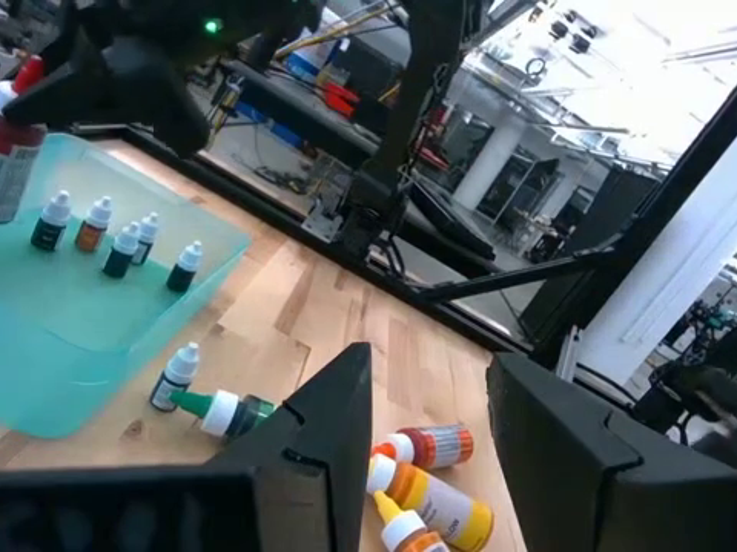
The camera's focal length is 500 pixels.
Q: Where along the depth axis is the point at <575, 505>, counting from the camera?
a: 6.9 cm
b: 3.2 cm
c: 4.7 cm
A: a
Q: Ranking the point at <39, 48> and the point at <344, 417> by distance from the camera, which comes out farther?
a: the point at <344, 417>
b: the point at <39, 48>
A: b
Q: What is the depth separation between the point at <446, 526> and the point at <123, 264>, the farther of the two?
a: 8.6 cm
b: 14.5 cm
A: a
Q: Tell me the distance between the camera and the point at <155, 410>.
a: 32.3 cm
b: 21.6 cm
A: a
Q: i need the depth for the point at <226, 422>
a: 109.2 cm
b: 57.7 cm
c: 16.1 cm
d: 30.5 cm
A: d
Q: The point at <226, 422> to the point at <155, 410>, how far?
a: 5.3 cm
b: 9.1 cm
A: a
